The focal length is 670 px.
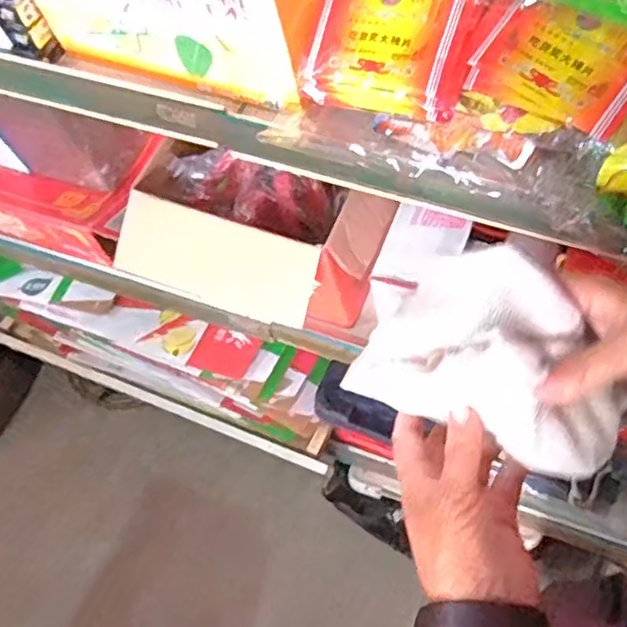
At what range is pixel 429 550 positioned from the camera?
0.34 metres

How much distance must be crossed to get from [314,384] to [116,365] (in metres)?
0.36

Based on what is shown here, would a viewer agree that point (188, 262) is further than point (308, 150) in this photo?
Yes

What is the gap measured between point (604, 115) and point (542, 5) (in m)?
0.11

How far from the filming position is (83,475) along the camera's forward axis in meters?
1.38

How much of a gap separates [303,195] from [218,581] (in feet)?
2.60

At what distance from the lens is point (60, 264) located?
1.08 metres

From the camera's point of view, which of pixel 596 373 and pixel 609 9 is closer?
pixel 596 373

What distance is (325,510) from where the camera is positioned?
1.18 m

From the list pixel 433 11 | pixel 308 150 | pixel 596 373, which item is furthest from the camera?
pixel 308 150

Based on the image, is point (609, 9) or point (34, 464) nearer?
point (609, 9)

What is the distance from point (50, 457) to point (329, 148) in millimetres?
977

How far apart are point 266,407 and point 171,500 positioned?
39.6 cm

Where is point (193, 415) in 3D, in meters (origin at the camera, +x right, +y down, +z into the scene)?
(-0.190, 0.161, 1.190)

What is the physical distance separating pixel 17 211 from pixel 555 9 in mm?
802

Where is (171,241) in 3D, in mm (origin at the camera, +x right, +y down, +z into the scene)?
(-170, -92, 861)

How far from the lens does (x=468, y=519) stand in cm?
33.9

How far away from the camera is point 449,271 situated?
1.182 feet

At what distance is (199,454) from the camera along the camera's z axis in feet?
4.57

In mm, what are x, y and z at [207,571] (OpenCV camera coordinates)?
(-178, 452, 1322)

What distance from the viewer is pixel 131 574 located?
4.360 ft

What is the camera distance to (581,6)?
48.1cm

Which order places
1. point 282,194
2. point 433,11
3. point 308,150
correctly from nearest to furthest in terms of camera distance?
point 433,11, point 308,150, point 282,194
